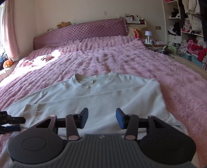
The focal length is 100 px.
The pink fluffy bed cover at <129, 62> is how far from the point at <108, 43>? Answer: 35 in
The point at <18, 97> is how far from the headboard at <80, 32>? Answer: 67 in
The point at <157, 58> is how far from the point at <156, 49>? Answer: 22 in
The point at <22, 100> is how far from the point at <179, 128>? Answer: 22 in
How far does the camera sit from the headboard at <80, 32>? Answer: 65 in
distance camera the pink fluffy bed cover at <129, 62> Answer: 24 in
